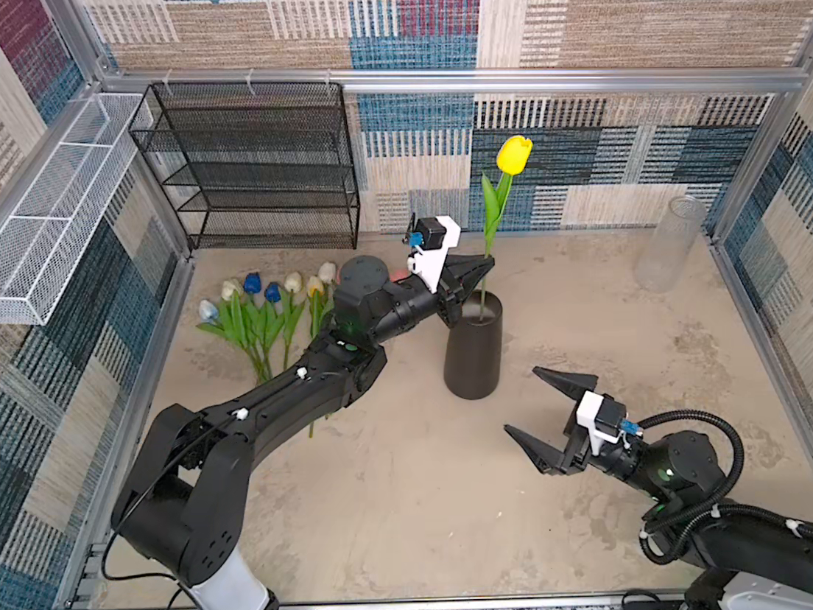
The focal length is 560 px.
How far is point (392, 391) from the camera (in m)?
0.98
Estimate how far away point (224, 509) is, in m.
0.46
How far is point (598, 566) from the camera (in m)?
0.81
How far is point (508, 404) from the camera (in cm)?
97.4
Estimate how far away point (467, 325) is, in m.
0.83
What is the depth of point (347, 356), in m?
0.65
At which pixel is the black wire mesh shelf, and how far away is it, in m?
(242, 173), 1.139 m
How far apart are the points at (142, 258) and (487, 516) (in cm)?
81.4
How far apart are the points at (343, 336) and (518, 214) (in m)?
0.68
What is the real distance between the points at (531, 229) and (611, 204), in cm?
18.4
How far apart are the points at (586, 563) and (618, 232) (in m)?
0.73
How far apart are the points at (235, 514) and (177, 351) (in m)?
0.65
